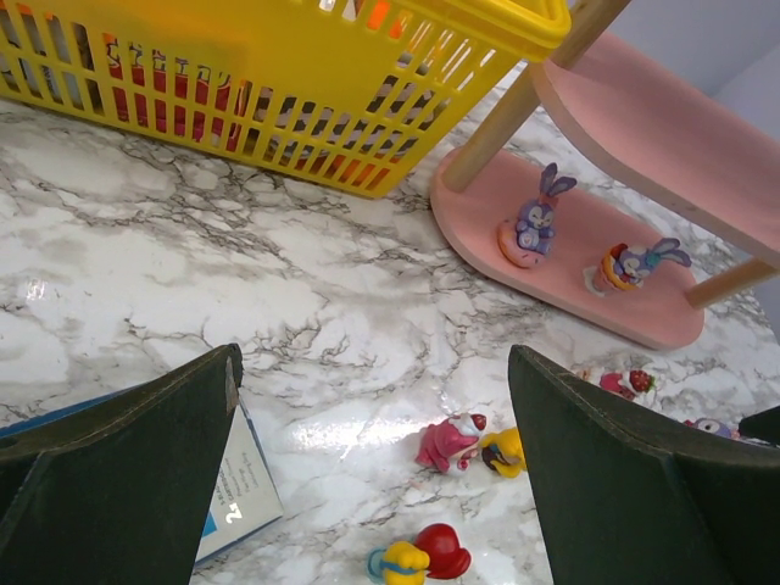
### Is the toy at (447, 445) more than 3 cm wide, edge to edge? True or false?
True.

### What's the z-distance of the toy at (447, 445) from the camera? A rough figure will do.
Around 37 cm.

